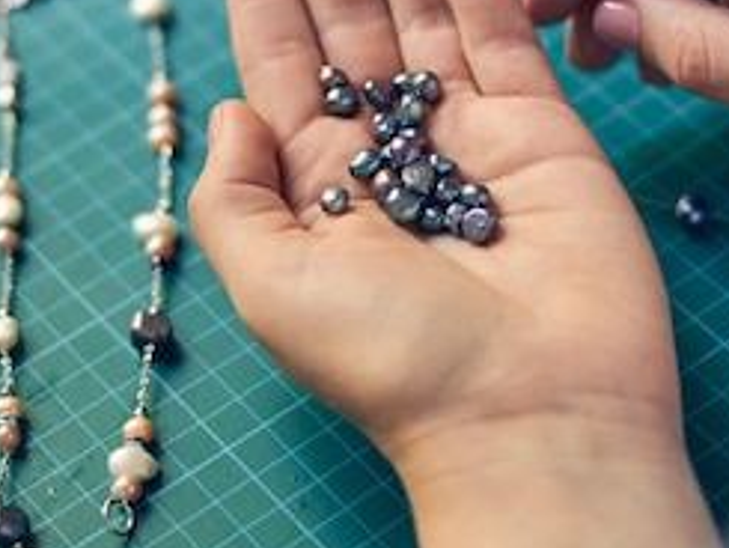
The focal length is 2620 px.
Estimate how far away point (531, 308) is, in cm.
63.4
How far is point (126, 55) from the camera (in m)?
0.778
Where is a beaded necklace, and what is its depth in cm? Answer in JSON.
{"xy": [7, 242], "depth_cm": 71.8}
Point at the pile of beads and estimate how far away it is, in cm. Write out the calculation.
Position in the image: (406, 159)
Opposite edges: (334, 67), (474, 242)
Size in pixels = sqrt((474 - 334)^2 + (242 - 67)^2) = 224 px
Physical size: about 5.8 cm
Depth = focal length * physical size / size in pixels = 2620 * 5.8 / 224 = 67.8 cm
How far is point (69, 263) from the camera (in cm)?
71.8
